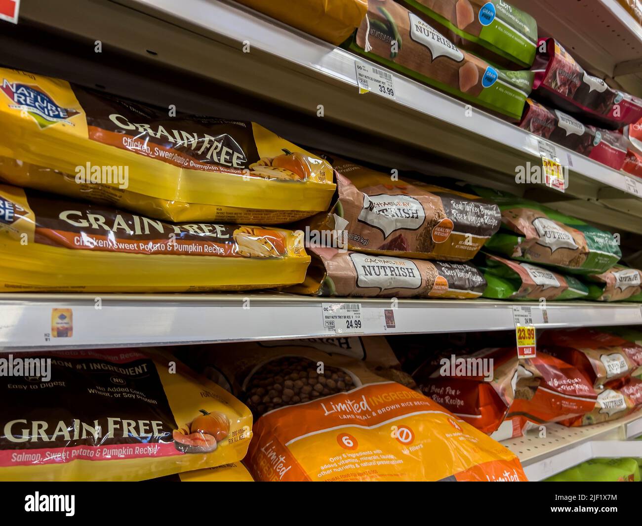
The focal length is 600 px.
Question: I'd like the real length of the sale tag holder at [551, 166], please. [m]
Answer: 0.11

